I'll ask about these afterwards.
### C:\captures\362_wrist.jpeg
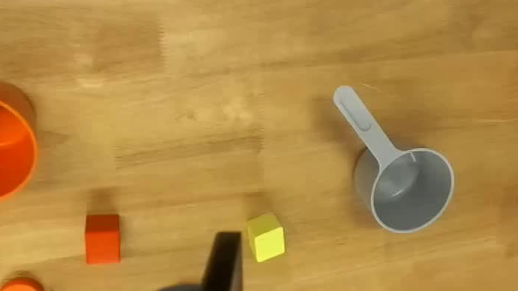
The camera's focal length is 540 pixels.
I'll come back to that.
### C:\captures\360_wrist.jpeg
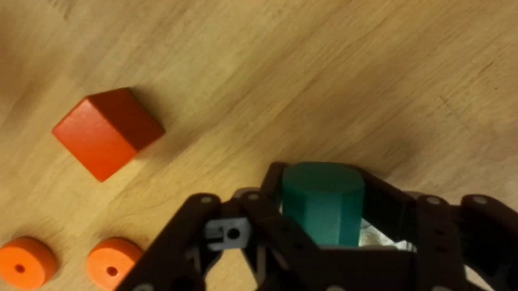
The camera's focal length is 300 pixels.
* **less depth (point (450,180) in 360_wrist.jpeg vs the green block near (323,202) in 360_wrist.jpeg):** green block near (323,202) in 360_wrist.jpeg
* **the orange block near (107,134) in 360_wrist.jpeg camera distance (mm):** 132
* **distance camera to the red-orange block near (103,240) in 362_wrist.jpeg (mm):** 465
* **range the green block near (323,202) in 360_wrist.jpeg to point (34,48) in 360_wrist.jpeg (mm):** 168
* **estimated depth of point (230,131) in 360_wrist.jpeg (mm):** 160
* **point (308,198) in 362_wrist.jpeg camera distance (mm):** 541
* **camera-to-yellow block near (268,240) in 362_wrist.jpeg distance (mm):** 502
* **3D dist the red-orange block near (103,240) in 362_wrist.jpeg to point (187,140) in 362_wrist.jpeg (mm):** 113
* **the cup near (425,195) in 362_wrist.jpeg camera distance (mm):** 524
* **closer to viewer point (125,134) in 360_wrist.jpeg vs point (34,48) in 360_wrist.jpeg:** point (125,134) in 360_wrist.jpeg
